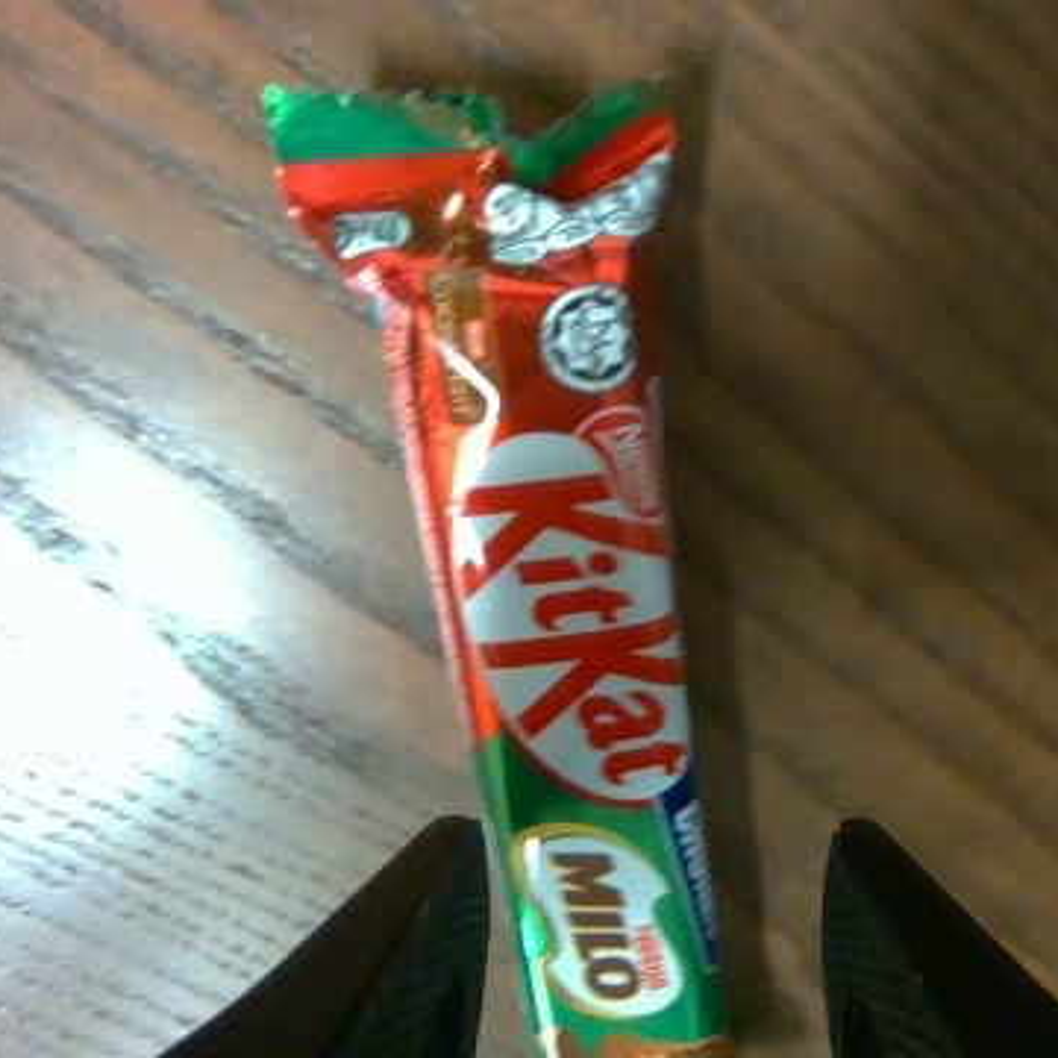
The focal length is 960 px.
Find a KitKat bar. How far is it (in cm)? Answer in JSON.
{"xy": [474, 221], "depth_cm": 8.6}
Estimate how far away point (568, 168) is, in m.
0.087
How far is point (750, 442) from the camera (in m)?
0.116
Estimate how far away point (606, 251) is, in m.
0.088
